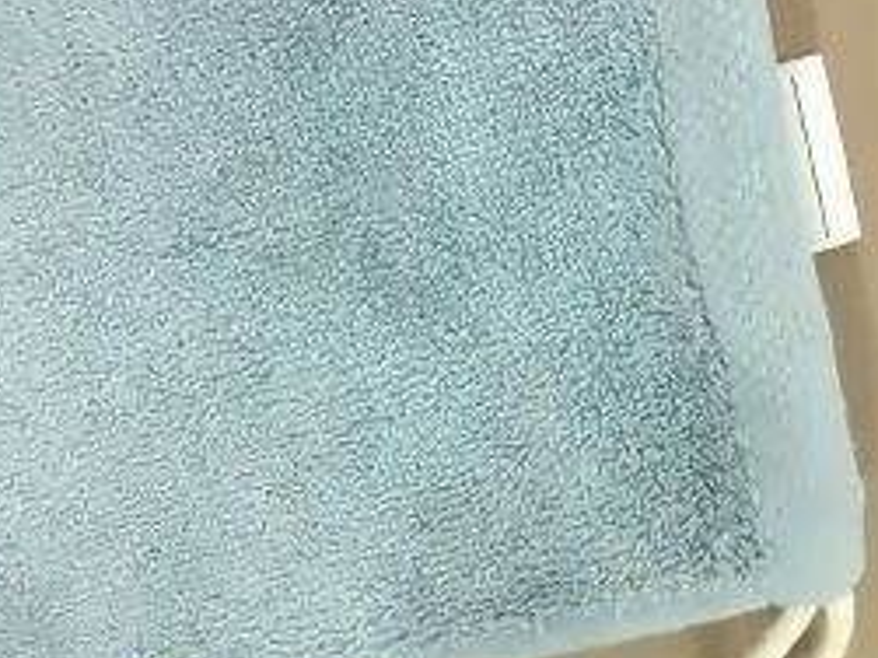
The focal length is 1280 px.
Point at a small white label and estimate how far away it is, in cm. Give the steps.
Position in the image: (834, 225)
Endpoints: (800, 61), (837, 243)
Size in the image = sqrt((837 - 800)**2 + (243 - 61)**2) = 186 px
Physical size ~ 3.0 cm
Distance = focal length * physical size / size in the image = 1280 * 3.0 / 186 = 20.6 cm
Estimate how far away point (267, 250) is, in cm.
19.7
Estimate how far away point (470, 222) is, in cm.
19.6
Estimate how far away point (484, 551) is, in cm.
21.9
